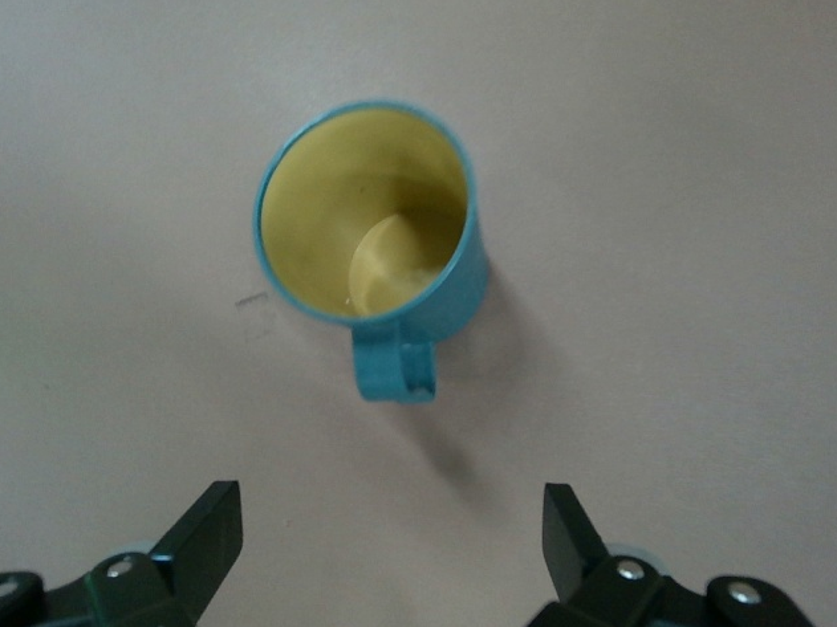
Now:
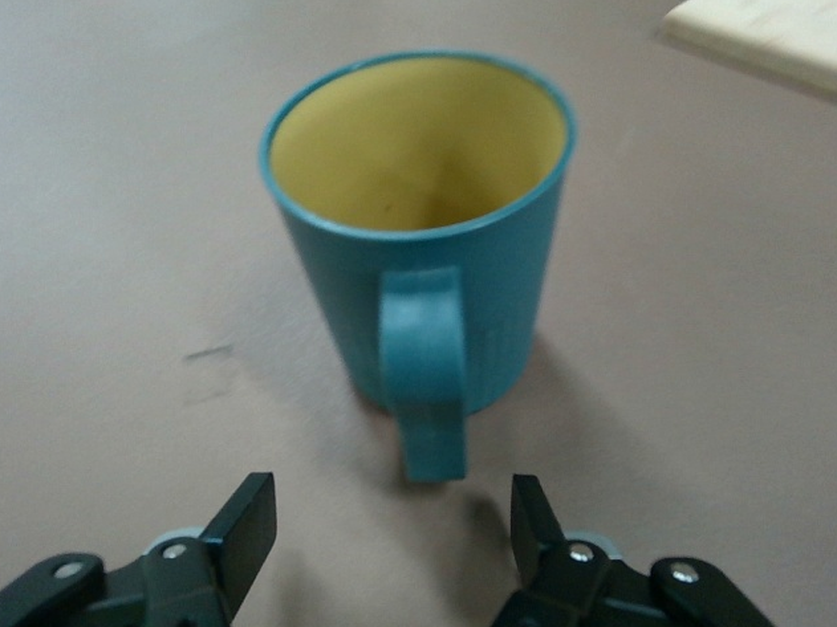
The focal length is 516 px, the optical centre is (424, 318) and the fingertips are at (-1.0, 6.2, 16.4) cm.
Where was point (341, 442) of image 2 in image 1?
[354, 385]
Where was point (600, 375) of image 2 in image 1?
[539, 302]
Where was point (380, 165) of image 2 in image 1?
[346, 170]
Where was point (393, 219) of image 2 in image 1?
[367, 197]
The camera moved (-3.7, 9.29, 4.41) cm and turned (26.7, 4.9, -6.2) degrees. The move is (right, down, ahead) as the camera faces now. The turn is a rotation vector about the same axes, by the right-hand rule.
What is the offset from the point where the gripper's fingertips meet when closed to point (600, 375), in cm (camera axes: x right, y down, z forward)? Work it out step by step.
Same point in image 1: (539, 302)
Lens distortion: small
Without the rotation = (539, 302) rotated by (-26.7, -4.9, 6.2) degrees = (490, 568)
Parallax in y = 568 - 375 = 193 px
Pixels from centre = 568 - 318 = 250 px
Depth = (focal length * move down - pixels from centre * move ahead) / parallax = (516 * 9.29 - 250 * 4.41) / 193 = (4793.64 - 1102.5) / 193 = 3691.14 / 193 = 19.1 cm
Right of the camera = (x - centre x) * depth / focal length = (600 - 424) * 19.1 / 516 = 6.5 cm
Down from the camera = (y - centre y) * depth / focal length = (375 - 318) * 19.1 / 516 = 2.1 cm
Offset = (right, down, depth) - fingertips = (6.5, 2.1, 19.1) - (-1.0, 6.2, 16.4) = (7.5, -4.1, 2.7) cm
Would the fingertips close on that exact spot? no
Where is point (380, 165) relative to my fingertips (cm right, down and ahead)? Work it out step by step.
Same point in image 1: (346, 170)
Lens distortion: small
Without the rotation = (346, 170) rotated by (-26.7, -4.9, 6.2) degrees = (305, 405)
Parallax in y = 405 - 165 = 240 px
Pixels from centre = 405 - 318 = 87 px
Depth = (focal length * move down - pixels from centre * move ahead) / parallax = (516 * 9.29 - 87 * 4.41) / 240 = (4793.64 - 383.67) / 240 = 4409.97 / 240 = 18.4 cm
Right of the camera = (x - centre x) * depth / focal length = (380 - 424) * 18.4 / 516 = -1.6 cm
Down from the camera = (y - centre y) * depth / focal length = (165 - 318) * 18.4 / 516 = -5.5 cm
Offset = (right, down, depth) - fingertips = (-1.6, -5.5, 18.4) - (-1.0, 6.2, 16.4) = (-0.6, -11.7, 2.0) cm
Would the fingertips close on that exact spot? no
